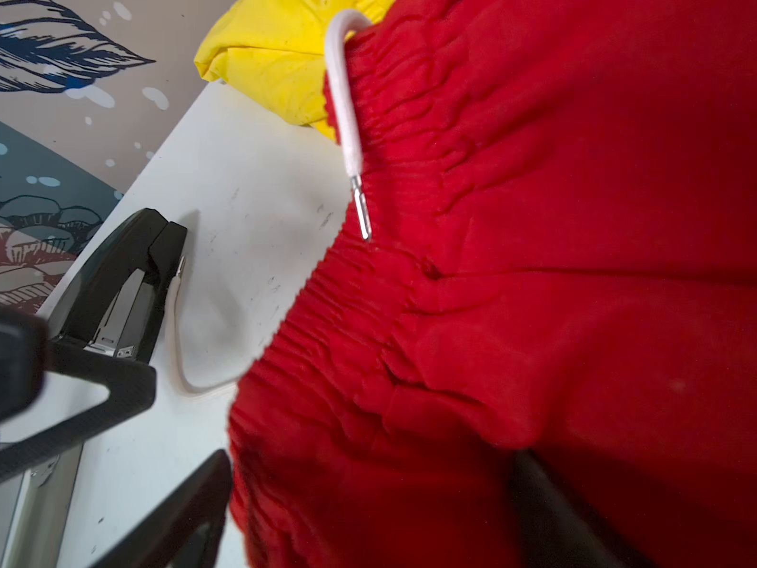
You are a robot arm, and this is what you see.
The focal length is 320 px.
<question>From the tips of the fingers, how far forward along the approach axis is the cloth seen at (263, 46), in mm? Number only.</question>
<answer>224</answer>
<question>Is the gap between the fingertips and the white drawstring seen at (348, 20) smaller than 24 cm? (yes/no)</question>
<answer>yes</answer>
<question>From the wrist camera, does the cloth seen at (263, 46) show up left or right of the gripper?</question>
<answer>left</answer>
